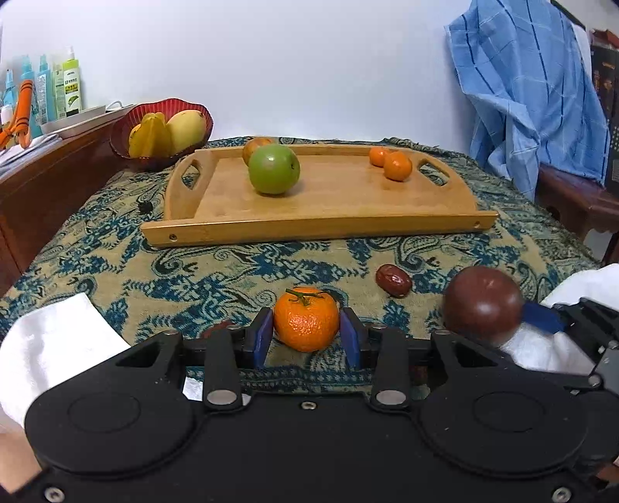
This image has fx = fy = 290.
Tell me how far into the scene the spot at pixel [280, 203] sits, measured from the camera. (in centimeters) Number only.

32.1

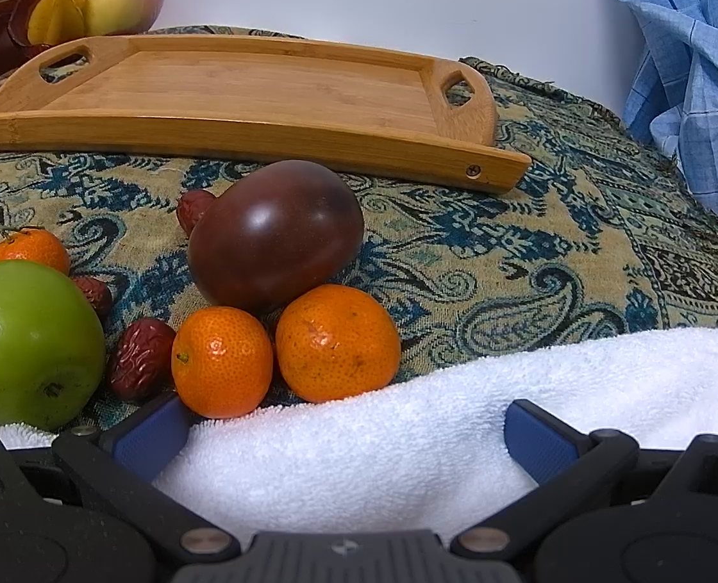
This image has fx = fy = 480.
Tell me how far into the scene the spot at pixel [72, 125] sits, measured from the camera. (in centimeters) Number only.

23.8

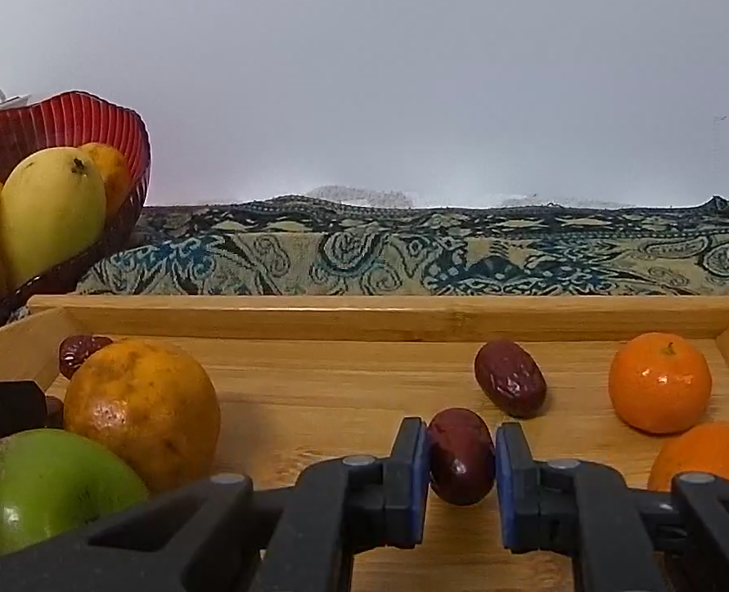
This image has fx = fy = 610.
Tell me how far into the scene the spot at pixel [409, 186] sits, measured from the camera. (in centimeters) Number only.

54.5

